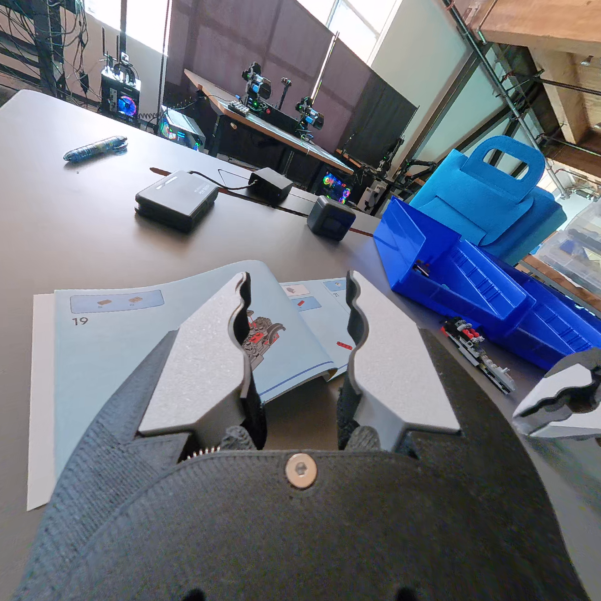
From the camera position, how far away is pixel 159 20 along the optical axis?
2355 mm

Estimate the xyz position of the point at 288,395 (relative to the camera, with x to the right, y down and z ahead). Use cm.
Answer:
(-0.9, 7.4, 19.6)

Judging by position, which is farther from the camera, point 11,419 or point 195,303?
point 195,303

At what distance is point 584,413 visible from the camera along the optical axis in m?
0.278

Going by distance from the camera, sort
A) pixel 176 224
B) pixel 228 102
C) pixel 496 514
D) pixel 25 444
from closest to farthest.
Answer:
1. pixel 496 514
2. pixel 25 444
3. pixel 176 224
4. pixel 228 102

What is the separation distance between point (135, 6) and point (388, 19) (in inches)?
118.41

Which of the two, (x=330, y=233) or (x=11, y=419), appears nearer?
(x=11, y=419)

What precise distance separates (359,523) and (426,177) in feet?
15.883

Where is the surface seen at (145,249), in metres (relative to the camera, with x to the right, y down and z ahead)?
(-0.148, -0.048, 0.241)

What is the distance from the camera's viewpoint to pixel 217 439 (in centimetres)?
6.7

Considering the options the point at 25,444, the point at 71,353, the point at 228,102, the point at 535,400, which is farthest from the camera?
the point at 228,102

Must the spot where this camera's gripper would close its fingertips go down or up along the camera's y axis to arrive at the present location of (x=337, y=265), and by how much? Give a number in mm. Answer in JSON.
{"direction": "up", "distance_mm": 42}

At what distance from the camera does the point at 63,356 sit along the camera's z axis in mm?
146

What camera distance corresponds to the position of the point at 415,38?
3.556 meters

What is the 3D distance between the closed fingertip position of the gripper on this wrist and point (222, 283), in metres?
0.098

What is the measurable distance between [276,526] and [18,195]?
32.4 cm

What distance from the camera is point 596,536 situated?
0.774 feet

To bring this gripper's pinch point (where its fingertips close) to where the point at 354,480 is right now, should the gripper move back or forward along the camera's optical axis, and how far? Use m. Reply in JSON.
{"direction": "back", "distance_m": 0.103}

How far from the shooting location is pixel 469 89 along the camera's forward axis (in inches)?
173.38

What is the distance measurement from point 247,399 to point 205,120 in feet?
8.849

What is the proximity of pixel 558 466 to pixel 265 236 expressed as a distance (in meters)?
0.458

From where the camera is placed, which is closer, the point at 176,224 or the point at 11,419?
the point at 11,419

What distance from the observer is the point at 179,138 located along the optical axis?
1.841 meters

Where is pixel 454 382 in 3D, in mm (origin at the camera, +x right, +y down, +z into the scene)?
(44, 24, 72)

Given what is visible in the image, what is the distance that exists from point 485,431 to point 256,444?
0.132m

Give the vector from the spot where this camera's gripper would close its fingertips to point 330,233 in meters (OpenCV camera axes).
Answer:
(0.058, -0.112, 0.332)

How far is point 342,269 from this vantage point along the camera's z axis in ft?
1.373
